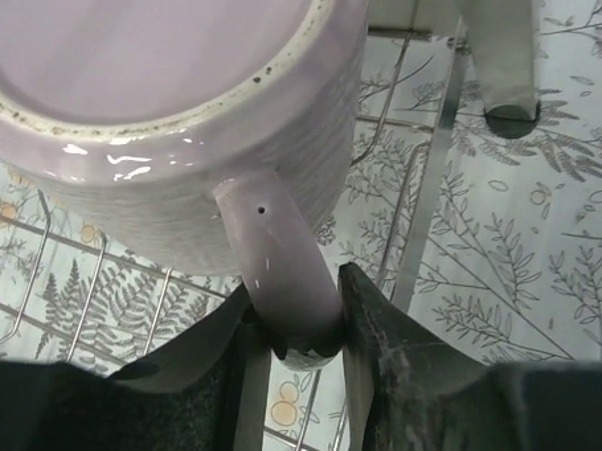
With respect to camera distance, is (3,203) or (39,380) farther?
(3,203)

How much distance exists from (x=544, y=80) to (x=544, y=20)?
0.028 meters

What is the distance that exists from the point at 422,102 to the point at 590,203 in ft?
0.277

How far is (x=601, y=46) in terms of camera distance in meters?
0.213

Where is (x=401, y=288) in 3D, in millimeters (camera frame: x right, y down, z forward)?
(44, 28, 228)

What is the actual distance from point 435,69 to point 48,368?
0.235m

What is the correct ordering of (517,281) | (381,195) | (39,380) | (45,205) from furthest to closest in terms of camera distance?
(45,205), (381,195), (517,281), (39,380)

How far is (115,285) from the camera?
29.0cm

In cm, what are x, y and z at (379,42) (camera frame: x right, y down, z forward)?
(3.9, -9.1, 25.3)

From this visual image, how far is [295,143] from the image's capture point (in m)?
0.114

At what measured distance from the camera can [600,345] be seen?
0.197 meters

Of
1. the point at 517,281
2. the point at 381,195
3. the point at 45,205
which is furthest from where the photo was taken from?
the point at 45,205

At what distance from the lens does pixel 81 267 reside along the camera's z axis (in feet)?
0.989

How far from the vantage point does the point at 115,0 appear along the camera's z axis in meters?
0.119

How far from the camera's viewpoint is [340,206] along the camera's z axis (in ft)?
0.810

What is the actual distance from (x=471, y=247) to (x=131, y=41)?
162 millimetres

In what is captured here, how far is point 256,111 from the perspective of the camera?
0.334 feet

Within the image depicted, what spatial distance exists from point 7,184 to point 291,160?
28.9 centimetres

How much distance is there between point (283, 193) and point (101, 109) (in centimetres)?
4.1

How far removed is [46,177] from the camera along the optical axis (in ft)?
0.337

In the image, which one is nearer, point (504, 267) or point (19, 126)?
point (19, 126)

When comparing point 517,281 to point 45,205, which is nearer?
point 517,281

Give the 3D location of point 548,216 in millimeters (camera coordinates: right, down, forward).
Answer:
(102, -4, 211)
